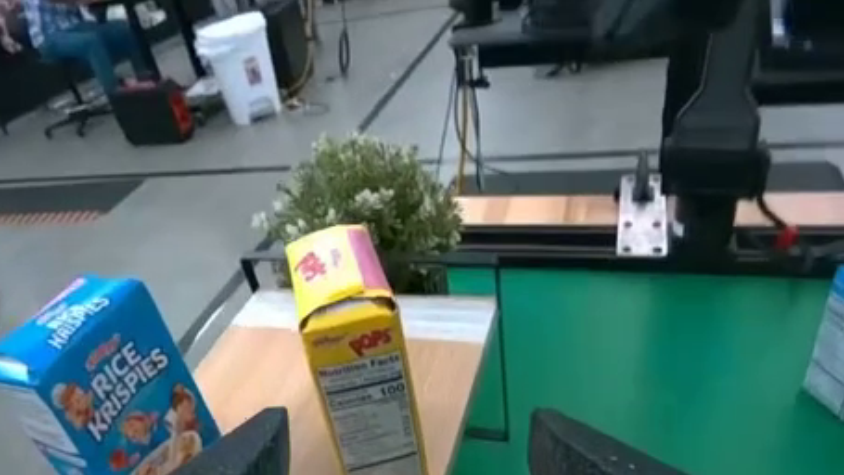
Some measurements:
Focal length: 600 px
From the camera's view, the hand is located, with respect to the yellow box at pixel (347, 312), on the right.
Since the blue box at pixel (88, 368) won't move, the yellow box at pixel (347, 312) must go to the left in the image to meet it.
